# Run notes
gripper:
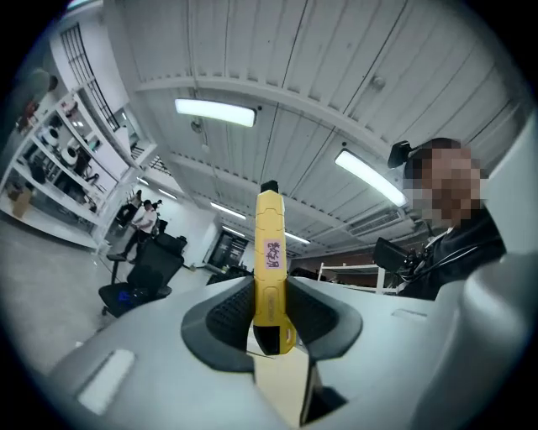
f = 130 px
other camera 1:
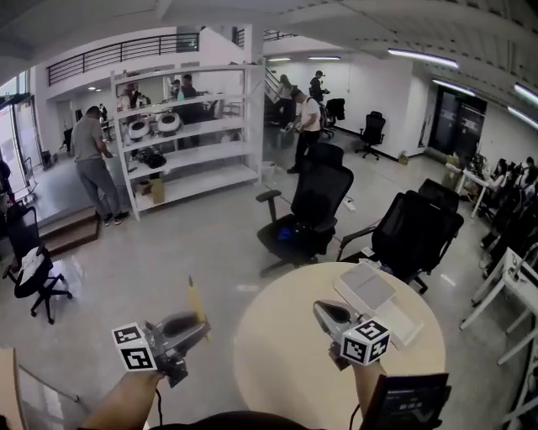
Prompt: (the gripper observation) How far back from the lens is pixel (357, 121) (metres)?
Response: 1.06 m.

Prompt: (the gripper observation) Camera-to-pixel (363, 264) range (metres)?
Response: I'd estimate 2.75 m.

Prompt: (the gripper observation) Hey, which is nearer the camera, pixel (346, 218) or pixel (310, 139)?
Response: Pixel (310, 139) is nearer.

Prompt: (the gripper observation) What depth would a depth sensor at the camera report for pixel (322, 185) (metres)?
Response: About 2.16 m.

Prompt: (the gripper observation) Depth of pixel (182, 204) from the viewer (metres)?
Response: The depth is 4.85 m.

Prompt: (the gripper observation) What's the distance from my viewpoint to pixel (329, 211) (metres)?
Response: Roughly 2.74 m.

